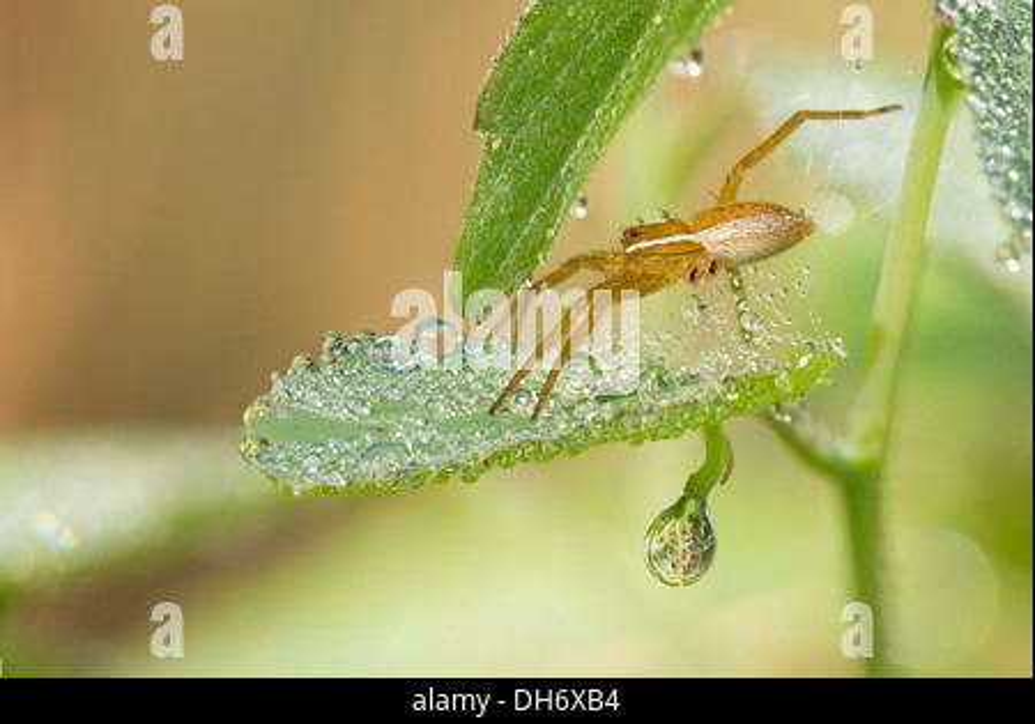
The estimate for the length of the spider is 0.021 m.
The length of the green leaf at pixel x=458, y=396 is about 0.019 m.
